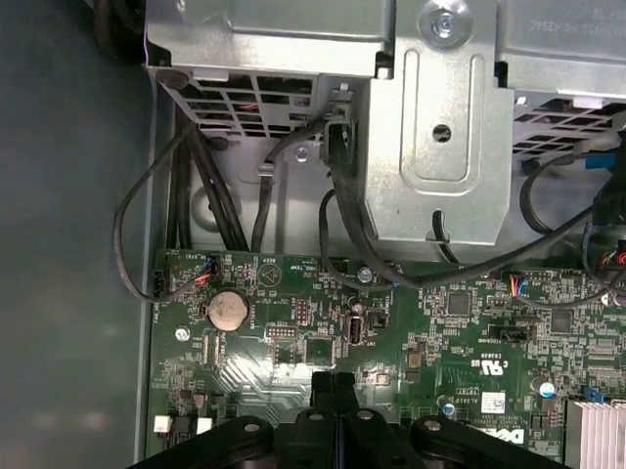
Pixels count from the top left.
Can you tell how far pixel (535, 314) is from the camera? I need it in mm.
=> approx. 210 millimetres
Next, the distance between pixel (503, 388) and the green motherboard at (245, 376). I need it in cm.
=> approx. 14.0 centimetres
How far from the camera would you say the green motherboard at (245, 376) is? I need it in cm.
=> approx. 20.4 centimetres
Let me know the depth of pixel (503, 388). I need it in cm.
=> approx. 20.9 centimetres
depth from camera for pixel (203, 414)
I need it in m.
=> approx. 0.201 metres
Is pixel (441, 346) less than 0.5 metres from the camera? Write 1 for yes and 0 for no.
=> 1
